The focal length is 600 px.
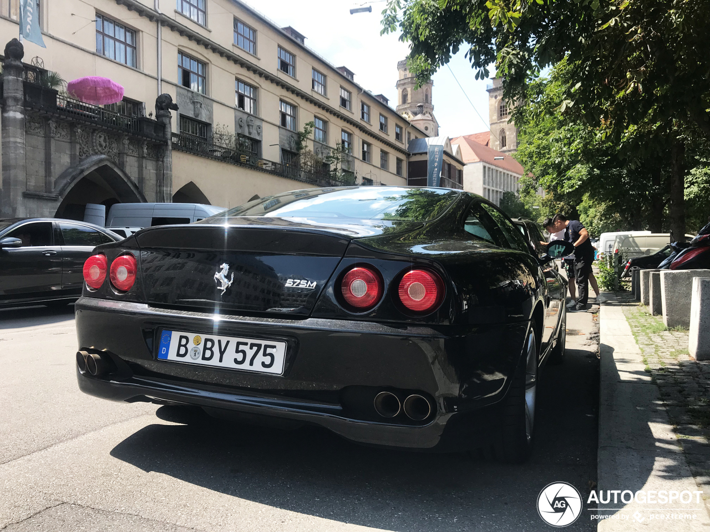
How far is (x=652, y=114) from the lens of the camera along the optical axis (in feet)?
19.2

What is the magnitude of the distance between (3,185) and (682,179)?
1959 cm

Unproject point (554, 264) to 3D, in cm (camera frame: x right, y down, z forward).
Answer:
(207, -2, 619)

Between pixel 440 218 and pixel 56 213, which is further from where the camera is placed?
pixel 56 213

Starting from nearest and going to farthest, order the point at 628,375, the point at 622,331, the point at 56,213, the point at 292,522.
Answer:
the point at 292,522, the point at 628,375, the point at 622,331, the point at 56,213

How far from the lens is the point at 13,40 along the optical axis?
1786 cm

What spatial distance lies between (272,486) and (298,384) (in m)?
0.57

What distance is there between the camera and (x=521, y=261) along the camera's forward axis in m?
3.33

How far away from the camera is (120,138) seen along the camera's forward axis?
22.3m

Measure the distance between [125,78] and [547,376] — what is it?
23.0 m

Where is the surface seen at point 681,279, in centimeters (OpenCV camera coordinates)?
(386, 15, 707)

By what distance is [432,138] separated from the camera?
56.8 m

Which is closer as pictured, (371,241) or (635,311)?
(371,241)

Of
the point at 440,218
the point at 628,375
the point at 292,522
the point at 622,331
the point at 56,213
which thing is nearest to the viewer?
the point at 292,522

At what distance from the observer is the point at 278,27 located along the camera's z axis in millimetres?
33656

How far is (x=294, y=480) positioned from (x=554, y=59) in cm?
494

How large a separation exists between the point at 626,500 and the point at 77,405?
3.32 m

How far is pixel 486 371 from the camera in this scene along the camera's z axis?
2.48 meters

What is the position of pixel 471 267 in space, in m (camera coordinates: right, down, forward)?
(0.50, 0.01, 2.56)

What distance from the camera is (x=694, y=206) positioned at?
25641 mm

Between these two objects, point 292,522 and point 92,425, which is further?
point 92,425

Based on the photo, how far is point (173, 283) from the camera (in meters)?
2.75

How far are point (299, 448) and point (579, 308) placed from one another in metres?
8.44
